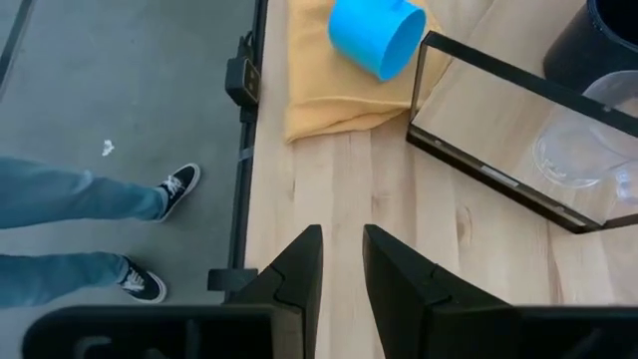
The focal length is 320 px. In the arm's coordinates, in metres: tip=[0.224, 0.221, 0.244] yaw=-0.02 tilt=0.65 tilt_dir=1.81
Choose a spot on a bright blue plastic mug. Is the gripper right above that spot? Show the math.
Bright blue plastic mug: pixel (375, 26)
Where the gripper would land: (370, 261)
Error right in the image ~ 0.018 m
Error up in the image ~ 0.241 m
Image right, in the arm's axes = (cos(yaw), sin(yaw)) = (cos(-0.02), sin(-0.02)) = (1.000, -0.020)
Image up, in the arm's axes = (-sin(yaw), cos(yaw)) = (0.020, 1.000)
Move = error right * image right + error up * image up = 0.018 * (1.000, -0.020) + 0.241 * (0.020, 1.000) = (0.023, 0.241) m
New position = tip + move = (0.224, 0.221) + (0.023, 0.241) = (0.247, 0.462) m
Distance to move = sqrt(0.023**2 + 0.241**2) = 0.242 m
Lined up (within 0.02 m)? 0.242 >= 0.02, so no
